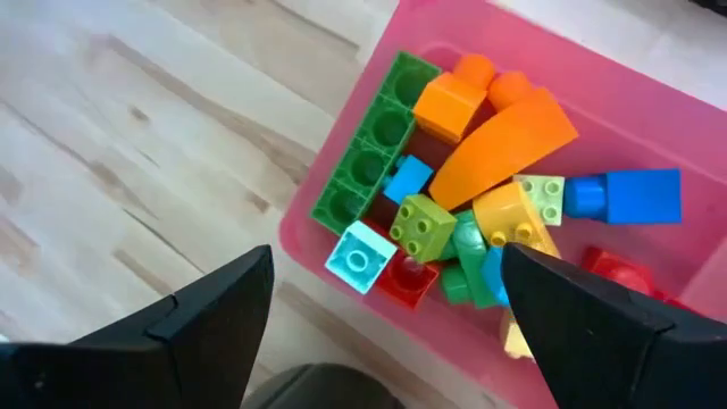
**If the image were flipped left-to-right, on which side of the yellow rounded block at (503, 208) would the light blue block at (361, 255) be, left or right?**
right

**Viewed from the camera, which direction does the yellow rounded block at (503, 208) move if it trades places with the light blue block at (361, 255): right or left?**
left

